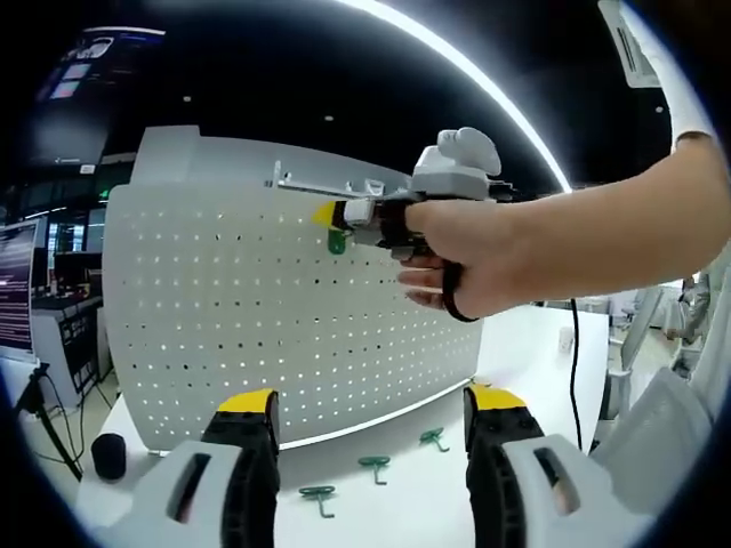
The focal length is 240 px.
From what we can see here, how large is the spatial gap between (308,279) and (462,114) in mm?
2853

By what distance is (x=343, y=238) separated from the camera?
32.5 cm

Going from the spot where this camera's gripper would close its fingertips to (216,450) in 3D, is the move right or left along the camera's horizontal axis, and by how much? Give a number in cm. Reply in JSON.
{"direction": "left", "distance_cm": 4.6}

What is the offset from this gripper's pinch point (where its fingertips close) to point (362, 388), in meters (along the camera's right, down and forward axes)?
(-0.007, 0.126, 0.235)

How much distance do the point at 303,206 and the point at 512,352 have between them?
2.608 feet

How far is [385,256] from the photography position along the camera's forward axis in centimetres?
36.7

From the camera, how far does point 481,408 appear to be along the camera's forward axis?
81 millimetres

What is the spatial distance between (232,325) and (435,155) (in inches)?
11.18

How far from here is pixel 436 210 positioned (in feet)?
0.518

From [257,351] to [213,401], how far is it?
9.9cm

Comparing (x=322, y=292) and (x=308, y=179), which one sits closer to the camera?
(x=322, y=292)

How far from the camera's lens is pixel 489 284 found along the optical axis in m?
0.137

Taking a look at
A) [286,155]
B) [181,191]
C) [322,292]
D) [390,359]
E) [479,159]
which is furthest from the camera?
[286,155]

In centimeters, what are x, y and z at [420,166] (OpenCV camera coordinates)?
(4.6, -10.0, 19.6)

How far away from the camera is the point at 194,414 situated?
218mm

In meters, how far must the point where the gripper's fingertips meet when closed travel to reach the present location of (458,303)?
0.086

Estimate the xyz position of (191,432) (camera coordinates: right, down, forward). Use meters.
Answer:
(-0.243, 0.210, 0.212)

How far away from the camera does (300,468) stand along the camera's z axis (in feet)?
0.816

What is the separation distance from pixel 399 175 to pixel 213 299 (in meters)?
3.680

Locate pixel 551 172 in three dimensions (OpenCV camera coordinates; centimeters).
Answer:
(319.3, -185.1, 302.8)

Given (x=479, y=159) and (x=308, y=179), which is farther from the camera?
(x=308, y=179)

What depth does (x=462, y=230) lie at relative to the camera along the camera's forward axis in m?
0.142

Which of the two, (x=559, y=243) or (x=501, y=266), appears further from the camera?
(x=501, y=266)

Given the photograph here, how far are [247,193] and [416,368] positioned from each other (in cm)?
39.6

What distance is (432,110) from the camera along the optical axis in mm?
2124

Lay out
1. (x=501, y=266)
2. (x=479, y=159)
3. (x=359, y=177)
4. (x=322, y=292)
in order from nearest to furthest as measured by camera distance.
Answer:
(x=501, y=266) → (x=479, y=159) → (x=322, y=292) → (x=359, y=177)

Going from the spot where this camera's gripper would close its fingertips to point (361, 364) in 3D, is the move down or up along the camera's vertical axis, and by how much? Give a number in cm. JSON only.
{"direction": "down", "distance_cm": 8.2}
